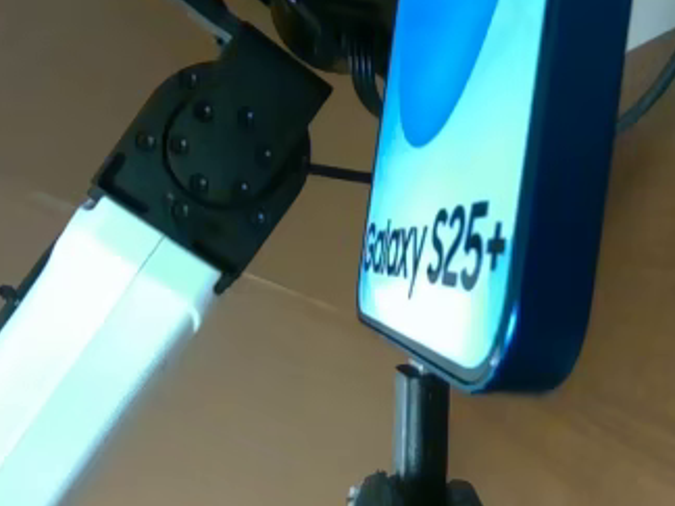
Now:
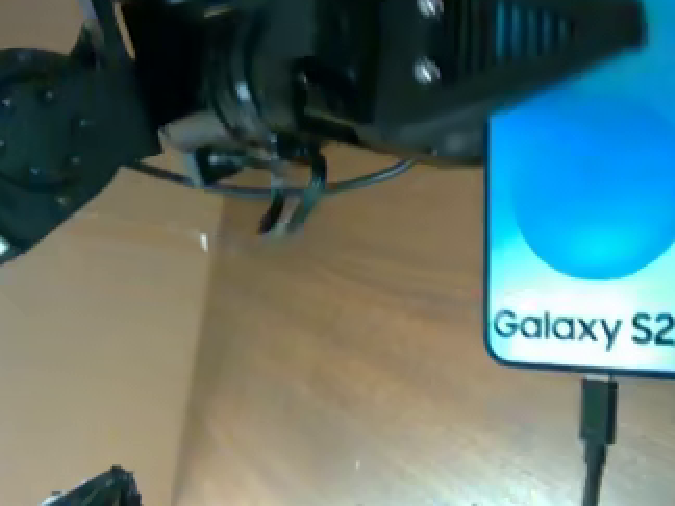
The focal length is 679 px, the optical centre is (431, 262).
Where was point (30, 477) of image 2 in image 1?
out of view
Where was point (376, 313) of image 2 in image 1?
[648, 483]
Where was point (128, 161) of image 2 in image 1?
moved
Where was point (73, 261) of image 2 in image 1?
[340, 357]
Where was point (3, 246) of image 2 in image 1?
moved
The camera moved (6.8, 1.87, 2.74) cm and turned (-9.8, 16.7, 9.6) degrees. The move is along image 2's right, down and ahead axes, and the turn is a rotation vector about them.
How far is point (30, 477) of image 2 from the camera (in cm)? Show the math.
Match in image 1: out of view, so can't triangulate
Depth by eye ≈ 82.4 cm
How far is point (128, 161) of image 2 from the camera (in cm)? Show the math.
Match in image 1: it moved, so can't triangulate
Depth by eye ≈ 25.0 cm
